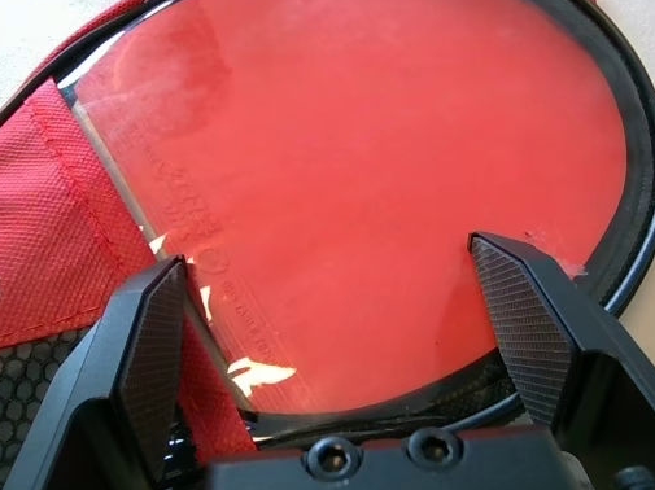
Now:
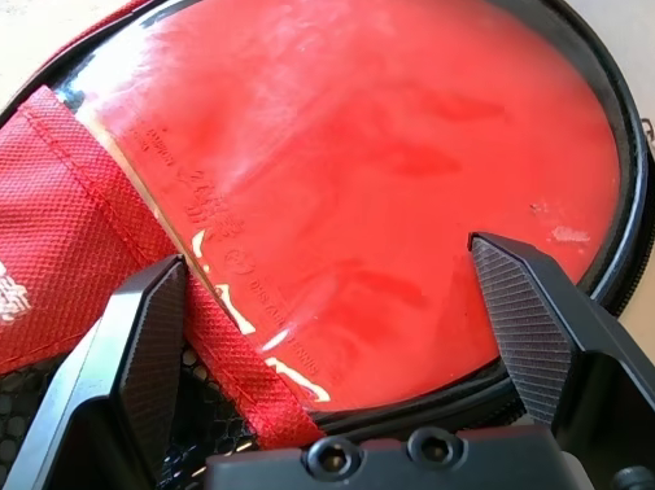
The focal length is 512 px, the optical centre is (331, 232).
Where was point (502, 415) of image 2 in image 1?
hidden
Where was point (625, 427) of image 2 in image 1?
on the gripper
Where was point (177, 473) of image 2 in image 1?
hidden
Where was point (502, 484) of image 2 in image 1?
on the gripper
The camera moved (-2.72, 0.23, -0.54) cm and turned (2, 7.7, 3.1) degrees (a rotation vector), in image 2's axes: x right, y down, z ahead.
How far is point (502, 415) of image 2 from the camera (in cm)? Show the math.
Match in image 1: hidden, so can't triangulate
Depth ≈ 11.7 cm
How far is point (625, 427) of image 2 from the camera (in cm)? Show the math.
Match in image 1: it moves with the camera, so can't triangulate
Depth ≈ 7.5 cm
